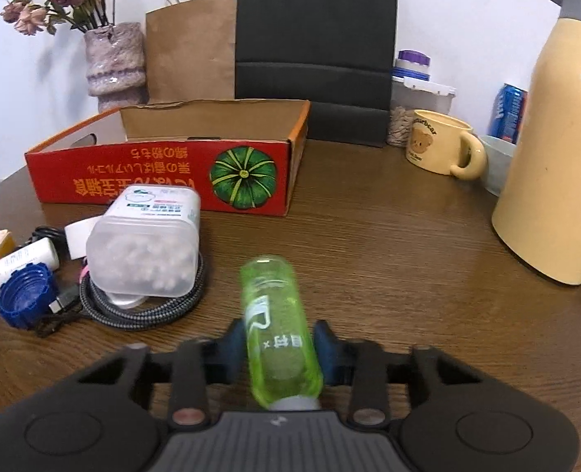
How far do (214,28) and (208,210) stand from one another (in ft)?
1.311

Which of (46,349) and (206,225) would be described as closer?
(46,349)

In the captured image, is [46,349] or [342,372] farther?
[46,349]

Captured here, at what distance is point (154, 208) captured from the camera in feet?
0.570

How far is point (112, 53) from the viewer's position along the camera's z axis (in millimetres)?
439

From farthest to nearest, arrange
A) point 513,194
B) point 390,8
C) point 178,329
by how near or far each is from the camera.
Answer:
point 390,8, point 513,194, point 178,329

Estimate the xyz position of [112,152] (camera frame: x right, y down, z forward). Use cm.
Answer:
(-16.8, -8.2, 24.9)

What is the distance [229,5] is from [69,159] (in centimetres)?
40.0

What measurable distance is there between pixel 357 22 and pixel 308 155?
0.232 m

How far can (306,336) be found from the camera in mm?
124

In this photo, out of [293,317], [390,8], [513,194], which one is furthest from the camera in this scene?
[390,8]

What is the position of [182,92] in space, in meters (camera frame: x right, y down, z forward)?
(-0.204, -0.279, 0.517)

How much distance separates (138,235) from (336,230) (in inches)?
6.53

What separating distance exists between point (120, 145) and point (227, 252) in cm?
14.6

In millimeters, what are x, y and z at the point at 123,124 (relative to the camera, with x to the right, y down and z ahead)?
(-291, -202, 459)

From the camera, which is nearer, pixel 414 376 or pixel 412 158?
pixel 414 376

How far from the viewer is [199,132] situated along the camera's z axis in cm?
46.3

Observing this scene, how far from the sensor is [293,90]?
1.496 ft

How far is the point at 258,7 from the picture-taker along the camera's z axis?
0.387 m

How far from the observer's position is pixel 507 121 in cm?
45.5

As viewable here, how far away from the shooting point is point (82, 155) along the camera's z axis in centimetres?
25.2

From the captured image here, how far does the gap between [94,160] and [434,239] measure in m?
0.337

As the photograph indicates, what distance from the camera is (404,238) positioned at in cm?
25.9
